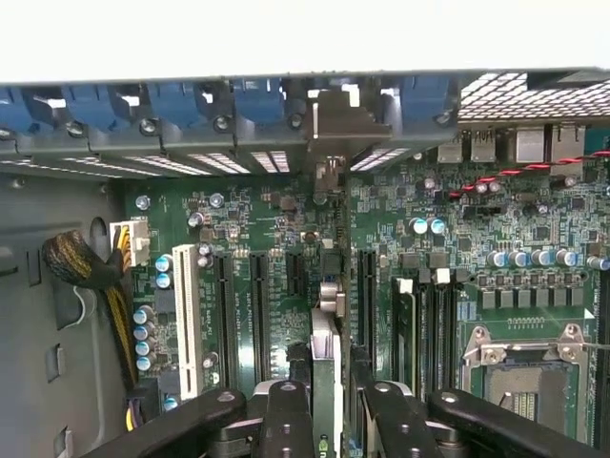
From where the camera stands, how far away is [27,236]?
0.474 ft

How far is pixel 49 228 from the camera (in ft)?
0.516

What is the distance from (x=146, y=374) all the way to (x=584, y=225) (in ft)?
0.887

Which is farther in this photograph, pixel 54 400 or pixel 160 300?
pixel 160 300

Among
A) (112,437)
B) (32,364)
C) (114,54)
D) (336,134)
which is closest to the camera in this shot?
(114,54)

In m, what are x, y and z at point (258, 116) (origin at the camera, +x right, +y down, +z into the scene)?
(-0.012, -0.030, 0.095)

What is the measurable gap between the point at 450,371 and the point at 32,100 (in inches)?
9.05

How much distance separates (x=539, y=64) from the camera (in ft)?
0.206

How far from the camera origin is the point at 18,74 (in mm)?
61

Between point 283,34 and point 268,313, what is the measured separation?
0.174 meters

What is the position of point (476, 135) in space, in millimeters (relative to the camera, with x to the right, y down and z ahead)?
(90, -51, 194)

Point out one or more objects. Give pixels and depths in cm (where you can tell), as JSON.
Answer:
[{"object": "gpu", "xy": [324, 356]}, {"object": "processor socket", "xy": [524, 373], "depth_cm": 22.0}, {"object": "green motherboard", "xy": [448, 239], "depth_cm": 21.6}]

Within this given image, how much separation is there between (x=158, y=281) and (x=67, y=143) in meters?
0.117

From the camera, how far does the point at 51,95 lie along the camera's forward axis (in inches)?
3.72

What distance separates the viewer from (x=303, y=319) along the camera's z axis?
218mm

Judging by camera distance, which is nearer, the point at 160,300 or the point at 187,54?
the point at 187,54

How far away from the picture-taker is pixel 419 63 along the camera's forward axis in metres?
0.062

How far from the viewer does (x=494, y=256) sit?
0.685 ft
